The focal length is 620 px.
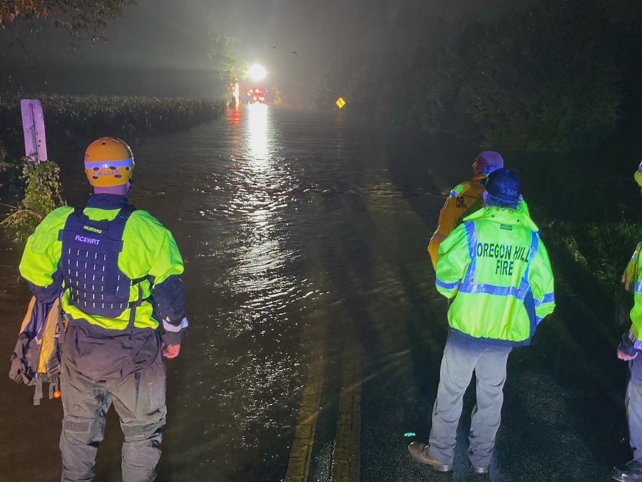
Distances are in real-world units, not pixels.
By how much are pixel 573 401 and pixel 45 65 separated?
3559cm

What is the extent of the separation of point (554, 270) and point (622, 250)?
869mm

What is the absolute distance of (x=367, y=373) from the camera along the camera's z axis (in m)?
5.06

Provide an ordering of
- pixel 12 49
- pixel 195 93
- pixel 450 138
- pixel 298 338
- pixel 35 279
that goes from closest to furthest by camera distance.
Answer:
1. pixel 35 279
2. pixel 298 338
3. pixel 12 49
4. pixel 450 138
5. pixel 195 93

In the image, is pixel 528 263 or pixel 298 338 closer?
pixel 528 263

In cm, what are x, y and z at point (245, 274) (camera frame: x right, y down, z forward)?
(-95, 42, 775)

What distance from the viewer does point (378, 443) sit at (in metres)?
3.99

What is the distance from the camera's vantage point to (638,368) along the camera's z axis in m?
3.39

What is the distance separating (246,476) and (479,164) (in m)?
2.83

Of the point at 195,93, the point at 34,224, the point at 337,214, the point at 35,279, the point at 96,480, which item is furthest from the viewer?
the point at 195,93

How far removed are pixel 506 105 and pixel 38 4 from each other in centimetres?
2515

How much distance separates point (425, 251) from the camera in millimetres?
9058

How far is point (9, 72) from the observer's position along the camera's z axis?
26.7m

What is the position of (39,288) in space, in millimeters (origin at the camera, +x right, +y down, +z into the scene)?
(-1413, 238, 3117)

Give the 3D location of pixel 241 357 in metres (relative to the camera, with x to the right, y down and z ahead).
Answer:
(-0.69, 1.01, 5.37)

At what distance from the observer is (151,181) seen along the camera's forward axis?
15.0 meters

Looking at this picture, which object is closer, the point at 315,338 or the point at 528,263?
the point at 528,263

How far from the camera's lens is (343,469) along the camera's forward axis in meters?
3.71

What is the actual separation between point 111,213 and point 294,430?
201cm

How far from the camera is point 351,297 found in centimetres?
699

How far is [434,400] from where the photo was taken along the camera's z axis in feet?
15.0

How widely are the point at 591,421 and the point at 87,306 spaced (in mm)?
3382

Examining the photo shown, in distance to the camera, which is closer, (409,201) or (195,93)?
(409,201)
